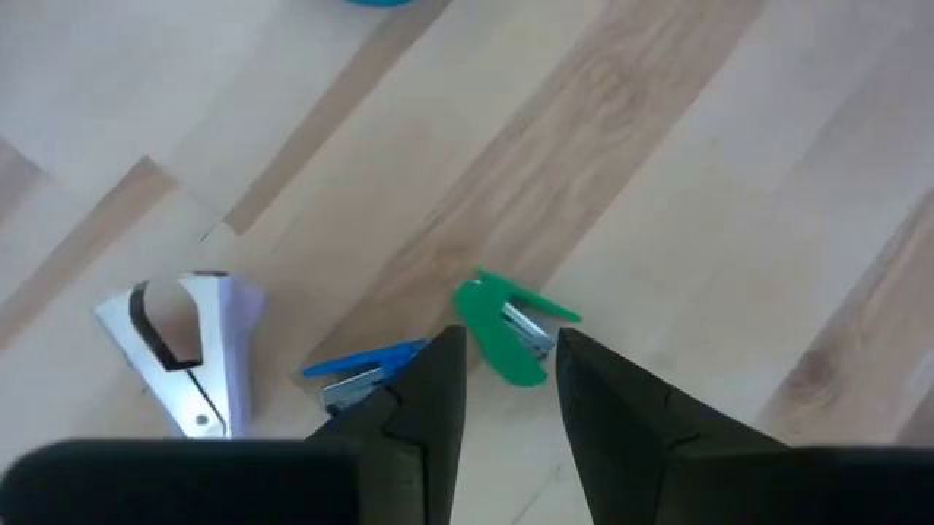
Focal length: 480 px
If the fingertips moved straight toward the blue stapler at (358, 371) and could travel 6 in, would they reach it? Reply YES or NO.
YES
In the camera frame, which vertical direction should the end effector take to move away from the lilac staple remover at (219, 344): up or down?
up
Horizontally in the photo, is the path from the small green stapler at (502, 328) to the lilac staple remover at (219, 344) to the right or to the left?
left
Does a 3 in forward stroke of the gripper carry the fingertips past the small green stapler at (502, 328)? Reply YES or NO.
YES
